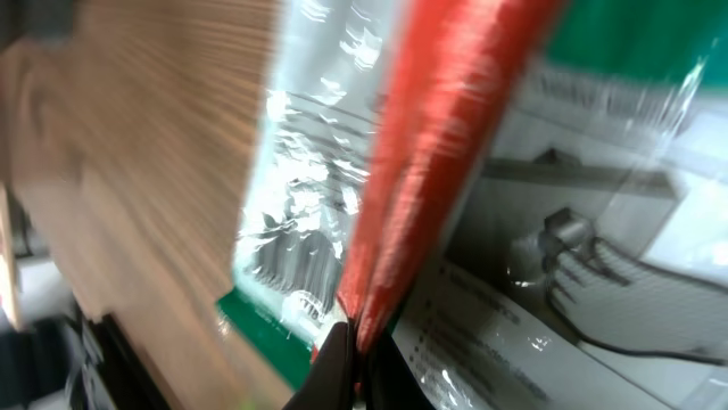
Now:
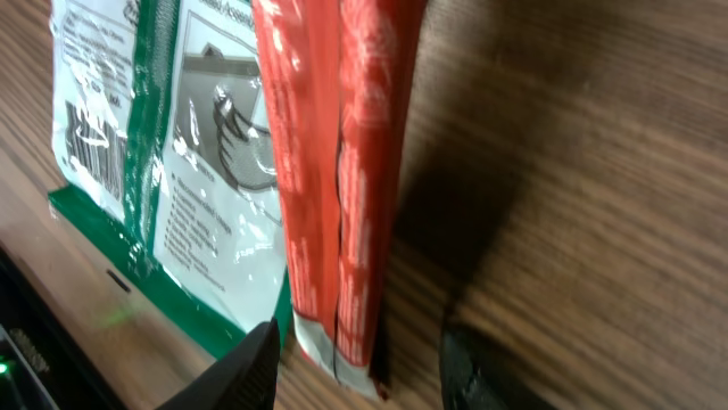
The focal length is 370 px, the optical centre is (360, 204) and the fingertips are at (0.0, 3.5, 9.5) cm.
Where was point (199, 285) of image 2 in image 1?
out of view
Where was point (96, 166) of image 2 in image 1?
[289, 277]
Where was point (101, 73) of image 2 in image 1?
[327, 175]
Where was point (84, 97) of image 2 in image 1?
[291, 200]
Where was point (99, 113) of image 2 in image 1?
[311, 218]
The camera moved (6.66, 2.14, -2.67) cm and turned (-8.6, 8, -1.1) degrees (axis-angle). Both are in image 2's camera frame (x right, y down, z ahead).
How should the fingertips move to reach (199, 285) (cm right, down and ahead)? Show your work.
Match in image 1: out of view, so can't triangulate
Estimated depth: about 13.3 cm
Right of the camera = (x - centre x) * depth / focal length = (199 - 360) * 13.3 / 370 = -5.8 cm
Down from the camera = (y - centre y) * depth / focal length = (285 - 204) * 13.3 / 370 = 2.9 cm
Offset = (right, down, depth) - fingertips = (-5.8, 2.9, 13.3) - (0.0, 3.5, 9.5) = (-5.8, -0.6, 3.8) cm
Between the fingers? no
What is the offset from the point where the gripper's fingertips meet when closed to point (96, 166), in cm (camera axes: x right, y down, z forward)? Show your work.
Match in image 1: (289, 277)
Lens distortion: small
Without the rotation = (289, 277) rotated by (8.6, -8, 1.1) degrees = (234, 220)
Shift in x = 234 - 96 = 138 px
Pixels from centre = 234 - 360 = -126 px
Depth = (focal length * move right - pixels from centre * move ahead) / shift = (370 * 6.66 - (-126) * (-2.67)) / 138 = (2464.2 - 336.42) / 138 = 2127.78 / 138 = 15.4 cm
Right of the camera = (x - centre x) * depth / focal length = (96 - 360) * 15.4 / 370 = -11.0 cm
Down from the camera = (y - centre y) * depth / focal length = (166 - 204) * 15.4 / 370 = -1.6 cm
Offset = (right, down, depth) - fingertips = (-11.0, -1.6, 15.4) - (0.0, 3.5, 9.5) = (-11.0, -5.1, 5.9) cm
Between the fingers? no
